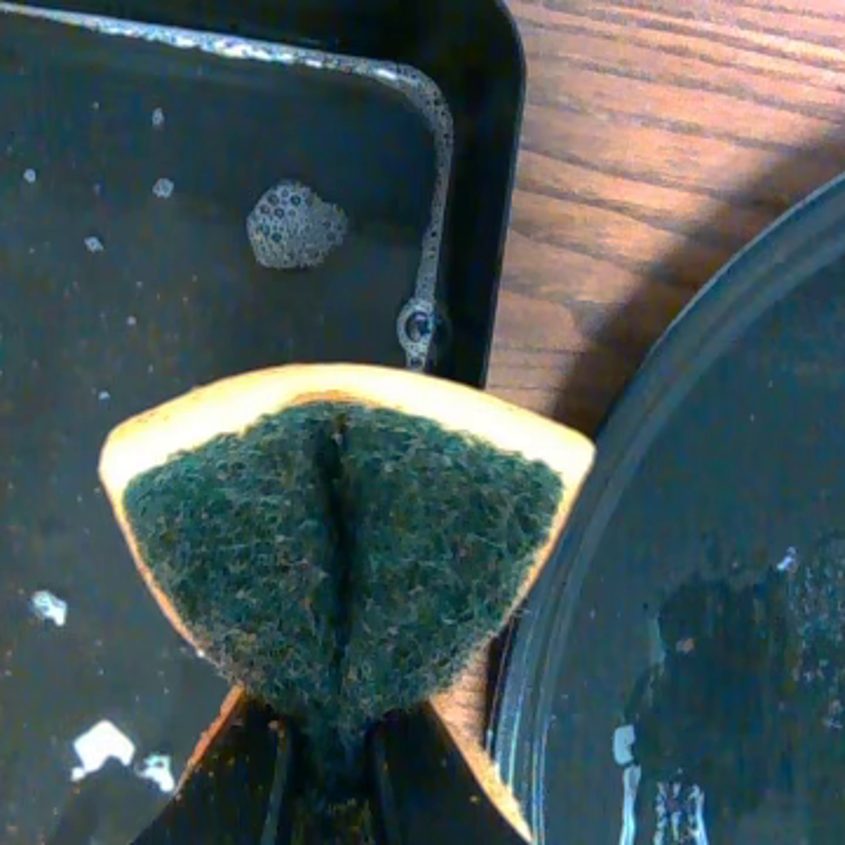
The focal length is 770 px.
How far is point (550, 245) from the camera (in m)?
0.198
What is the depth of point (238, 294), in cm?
19.0
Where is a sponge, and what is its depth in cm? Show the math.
Position in the image: (341, 494)
Edges: (202, 652), (436, 380)
Span in pixels = sqrt((436 - 202)**2 + (652 - 380)**2) = 359 px
Real span ~ 3.9 cm
Distance from the camera = focal length * real span / span in pixels = 770 * 3.9 / 359 = 8.4 cm
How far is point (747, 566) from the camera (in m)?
0.197
